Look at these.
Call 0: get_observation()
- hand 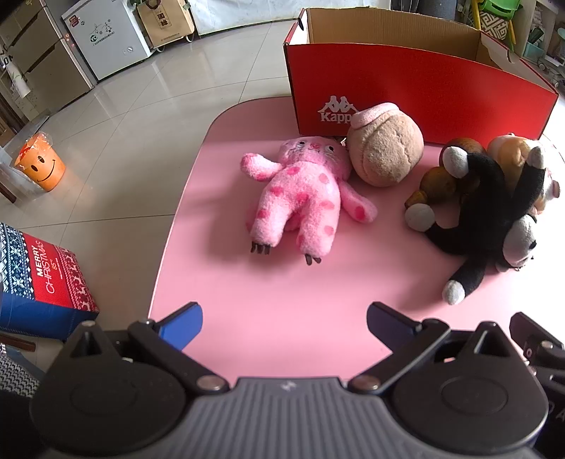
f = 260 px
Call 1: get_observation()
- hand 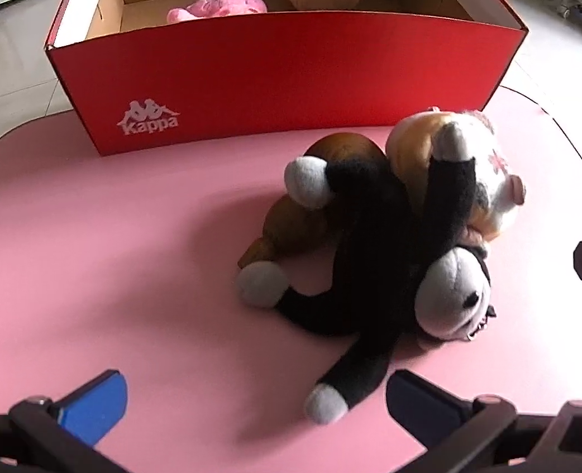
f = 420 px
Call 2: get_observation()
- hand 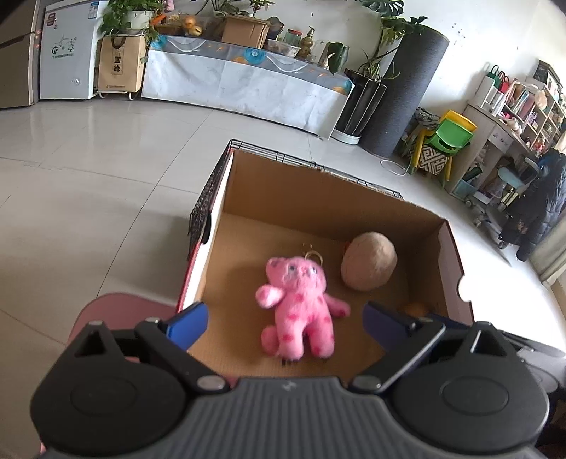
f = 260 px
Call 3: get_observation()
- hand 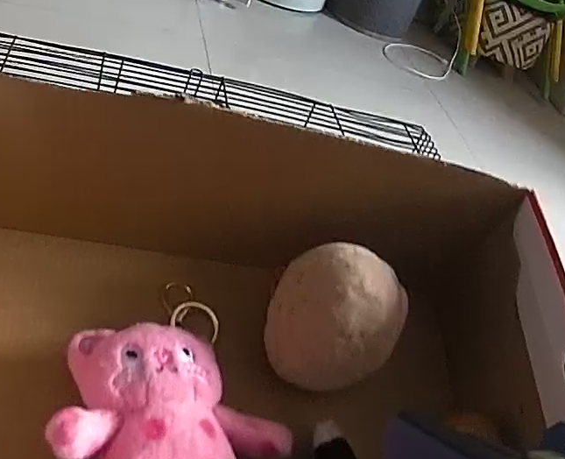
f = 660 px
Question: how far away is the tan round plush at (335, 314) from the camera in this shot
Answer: 32.7 cm

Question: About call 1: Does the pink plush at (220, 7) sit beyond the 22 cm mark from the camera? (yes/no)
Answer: yes

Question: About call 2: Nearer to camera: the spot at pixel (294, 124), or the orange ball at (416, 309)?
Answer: the orange ball at (416, 309)

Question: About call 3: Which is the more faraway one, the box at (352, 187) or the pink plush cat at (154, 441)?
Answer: the box

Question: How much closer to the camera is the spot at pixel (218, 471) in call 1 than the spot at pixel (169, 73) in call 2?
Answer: 97.7 cm

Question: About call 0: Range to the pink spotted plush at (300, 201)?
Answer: 21.8 cm

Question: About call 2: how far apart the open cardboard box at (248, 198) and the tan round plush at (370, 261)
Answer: 18.0 cm

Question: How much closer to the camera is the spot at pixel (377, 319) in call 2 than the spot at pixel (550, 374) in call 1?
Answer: 9.2 cm

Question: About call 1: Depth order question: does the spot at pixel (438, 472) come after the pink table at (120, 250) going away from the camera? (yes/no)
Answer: no

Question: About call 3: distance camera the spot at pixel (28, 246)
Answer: 35.4 cm

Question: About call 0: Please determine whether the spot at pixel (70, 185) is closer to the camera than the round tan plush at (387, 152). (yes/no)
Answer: no

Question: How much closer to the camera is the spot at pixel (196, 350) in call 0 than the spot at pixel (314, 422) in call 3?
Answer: 14.3 cm

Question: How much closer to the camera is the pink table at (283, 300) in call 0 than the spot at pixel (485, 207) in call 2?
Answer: 141.3 cm

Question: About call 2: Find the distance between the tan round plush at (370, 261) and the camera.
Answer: 32.4 cm

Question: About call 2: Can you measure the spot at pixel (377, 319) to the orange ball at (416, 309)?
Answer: 23.4 cm

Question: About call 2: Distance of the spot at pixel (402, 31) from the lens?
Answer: 109.9 cm

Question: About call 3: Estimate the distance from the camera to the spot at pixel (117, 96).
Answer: 29.2 cm

